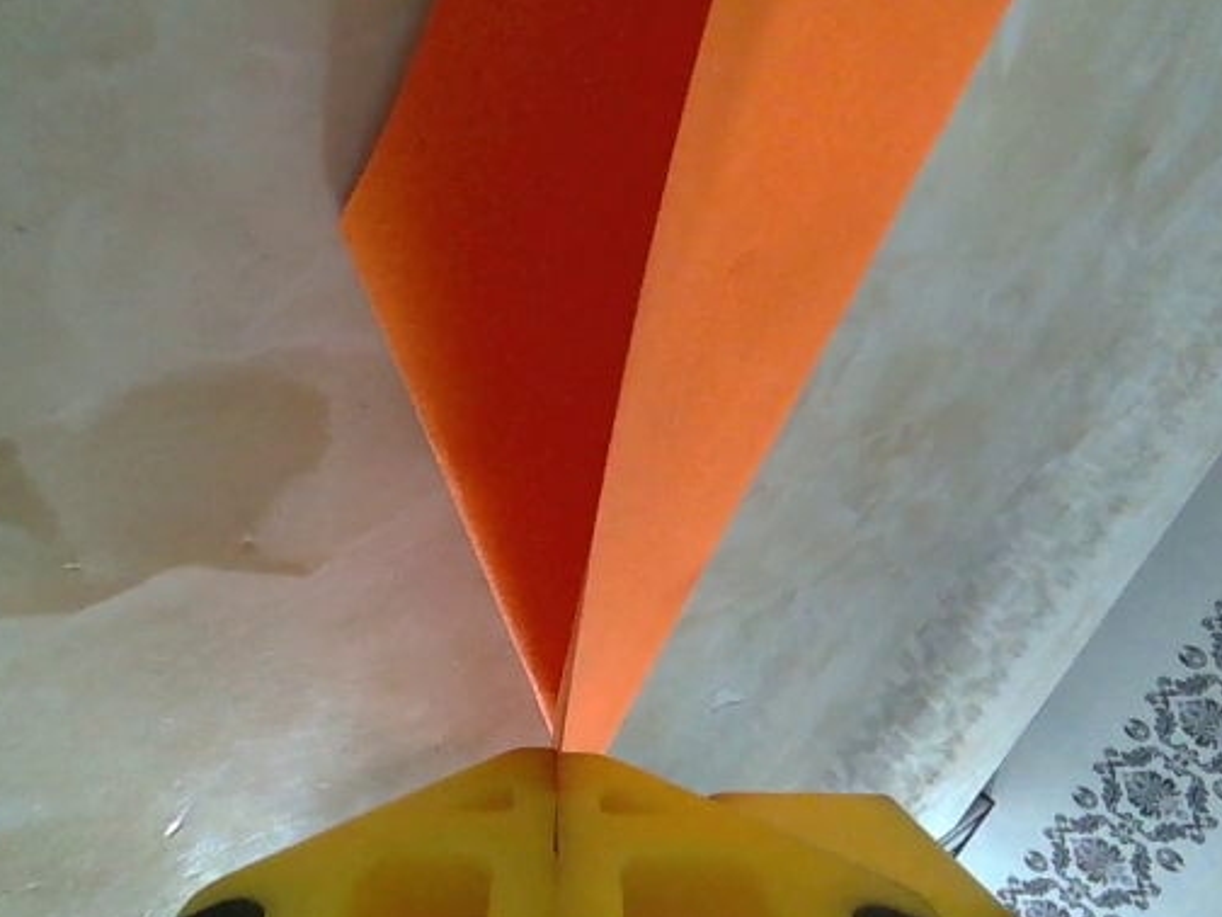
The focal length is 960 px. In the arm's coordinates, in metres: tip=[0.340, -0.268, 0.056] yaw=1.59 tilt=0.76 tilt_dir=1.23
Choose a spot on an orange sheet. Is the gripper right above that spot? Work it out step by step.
Orange sheet: at (687, 78)
Spot straight below the gripper: (342, 573)
Error right in the picture ≈ 0.035 m
Error up in the picture ≈ 0.056 m
Picture right, in the arm's axes = (cos(yaw), sin(yaw)) = (cos(1.59), sin(1.59)) = (-0.019, 1.000)
Picture up, in the arm's axes = (-sin(yaw), cos(yaw)) = (-1.000, -0.019)
Move = error right × picture right + error up × picture up = 0.035 × (-0.019, 1.000) + 0.056 × (-1.000, -0.019) = (-0.057, 0.034) m
Target = tip + move = (0.340, -0.268) + (-0.057, 0.034) = (0.283, -0.234) m
Length of the move = √((-0.057)² + 0.034²) = 0.066 m
Lined up (within 0.02 m)? 0.066 ≥ 0.02, so no
